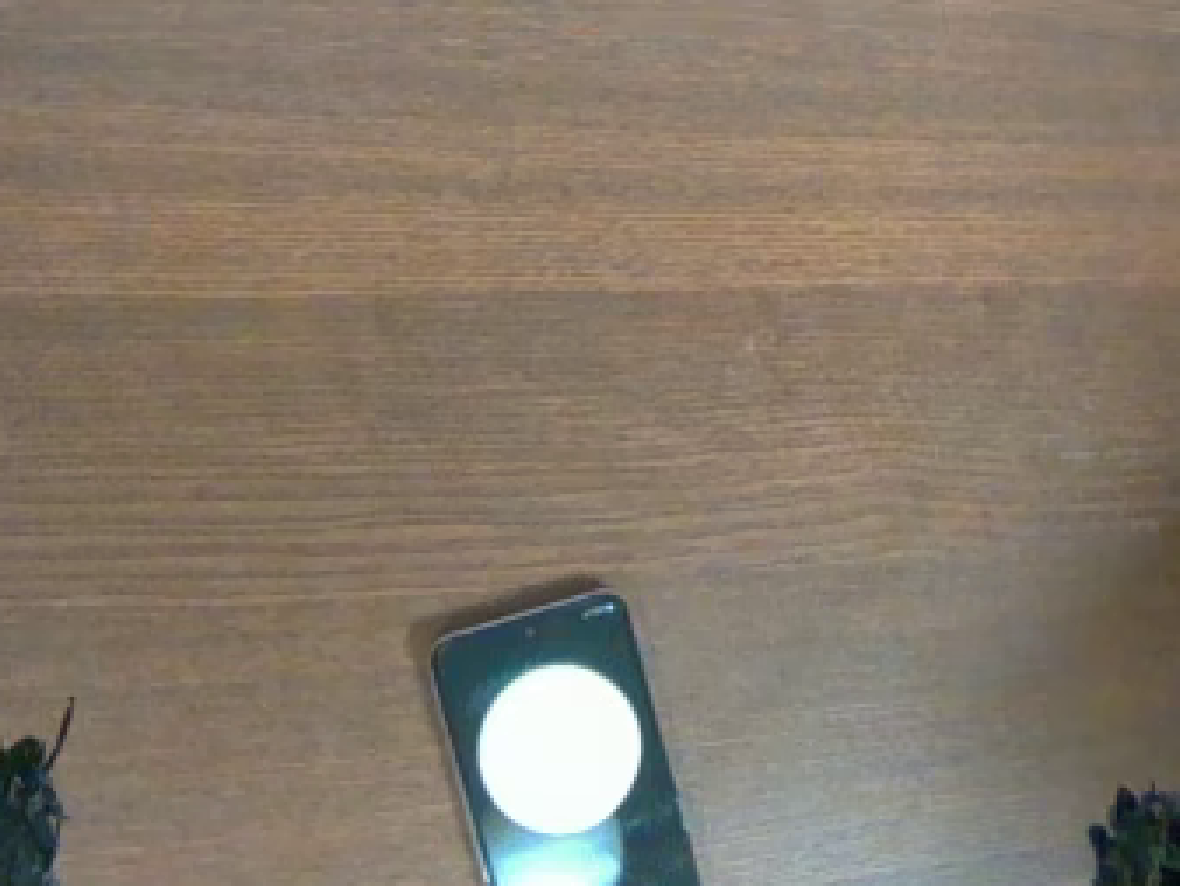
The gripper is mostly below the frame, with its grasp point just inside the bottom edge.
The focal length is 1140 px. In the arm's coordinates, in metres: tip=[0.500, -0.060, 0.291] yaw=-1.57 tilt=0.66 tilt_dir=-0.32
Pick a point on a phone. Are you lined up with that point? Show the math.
Phone: pixel (540, 674)
Going straight down, the gripper lands at: (380, 678)
Offset right in the image ≈ 0.054 m
Offset up in the image ≈ 0.002 m
Image right, in the arm's axes = (cos(yaw), sin(yaw)) = (cos(-1.57), sin(-1.57)) = (0.001, -1.000)
Image up, in the arm's axes = (-sin(yaw), cos(yaw)) = (1.000, 0.001)
Move = offset right × image right + offset up × image up = 0.054 × (0.001, -1.000) + 0.002 × (1.000, 0.001) = (0.002, -0.054) m
Target = tip + move = (0.500, -0.060) + (0.002, -0.054) = (0.502, -0.114) m
Distance to move = √(0.002² + (-0.054)²) = 0.054 m
Lined up (within 0.02 m)? 0.054 ≥ 0.02, so no
